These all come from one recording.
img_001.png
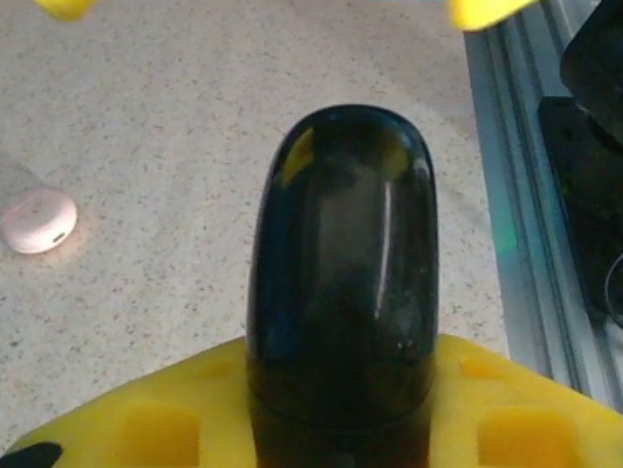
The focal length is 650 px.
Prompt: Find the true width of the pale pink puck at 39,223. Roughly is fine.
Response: 0.05 m

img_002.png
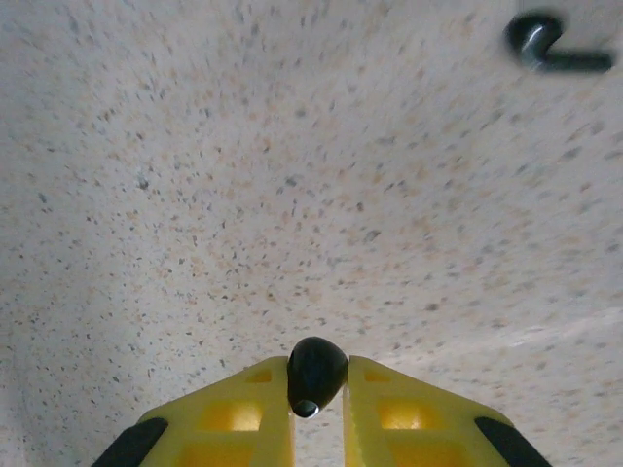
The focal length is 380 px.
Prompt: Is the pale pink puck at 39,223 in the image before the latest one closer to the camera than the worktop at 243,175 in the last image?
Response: No

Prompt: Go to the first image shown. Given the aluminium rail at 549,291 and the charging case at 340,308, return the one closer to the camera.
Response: The charging case

